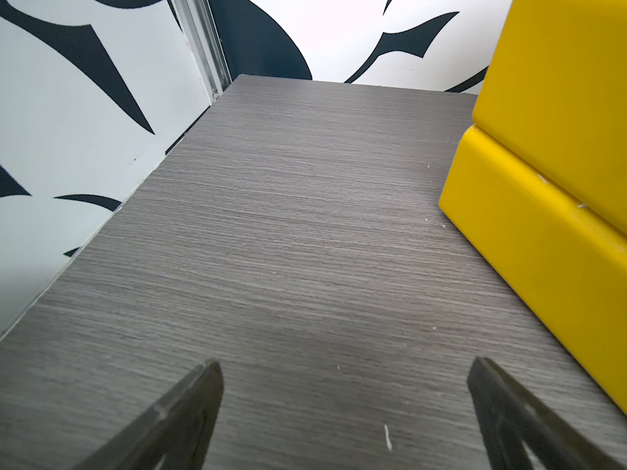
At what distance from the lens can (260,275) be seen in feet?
0.651

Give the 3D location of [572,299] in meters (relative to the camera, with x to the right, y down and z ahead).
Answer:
(0.140, 0.033, 0.128)

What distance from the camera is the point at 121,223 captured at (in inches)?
9.51

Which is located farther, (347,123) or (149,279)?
(347,123)

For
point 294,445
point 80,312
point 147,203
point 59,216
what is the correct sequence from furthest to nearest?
point 59,216 → point 147,203 → point 80,312 → point 294,445

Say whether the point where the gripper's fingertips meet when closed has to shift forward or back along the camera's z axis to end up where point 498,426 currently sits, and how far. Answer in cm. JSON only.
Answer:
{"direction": "back", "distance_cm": 1.9}

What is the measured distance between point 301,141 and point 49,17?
23.7 cm

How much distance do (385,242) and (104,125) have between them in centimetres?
32.6

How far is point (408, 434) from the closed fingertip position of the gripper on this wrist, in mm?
73

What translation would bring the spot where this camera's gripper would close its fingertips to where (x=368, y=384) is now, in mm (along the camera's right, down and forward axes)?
(22, 32, 53)

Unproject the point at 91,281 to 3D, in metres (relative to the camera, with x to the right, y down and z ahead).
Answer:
(-0.158, 0.031, 0.210)

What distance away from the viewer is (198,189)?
0.856 feet

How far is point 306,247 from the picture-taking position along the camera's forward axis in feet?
0.686

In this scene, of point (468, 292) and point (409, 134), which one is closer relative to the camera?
point (468, 292)

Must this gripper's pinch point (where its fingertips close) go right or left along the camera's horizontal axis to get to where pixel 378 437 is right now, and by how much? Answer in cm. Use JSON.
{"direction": "right", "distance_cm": 2.3}

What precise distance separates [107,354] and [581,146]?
273 millimetres

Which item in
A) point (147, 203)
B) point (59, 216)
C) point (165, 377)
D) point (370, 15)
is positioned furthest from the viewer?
point (370, 15)

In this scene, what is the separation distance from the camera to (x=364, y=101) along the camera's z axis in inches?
13.58

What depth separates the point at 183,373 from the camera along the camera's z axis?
6.44 inches

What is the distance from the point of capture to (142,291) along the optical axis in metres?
0.200

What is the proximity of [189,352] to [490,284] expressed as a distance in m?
0.202

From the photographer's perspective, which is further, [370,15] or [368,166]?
[370,15]

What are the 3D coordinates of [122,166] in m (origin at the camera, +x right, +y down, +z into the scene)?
(-0.225, -0.078, 0.337)

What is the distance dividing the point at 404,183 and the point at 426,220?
46 millimetres

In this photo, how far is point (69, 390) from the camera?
165 mm

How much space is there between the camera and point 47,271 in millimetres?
283
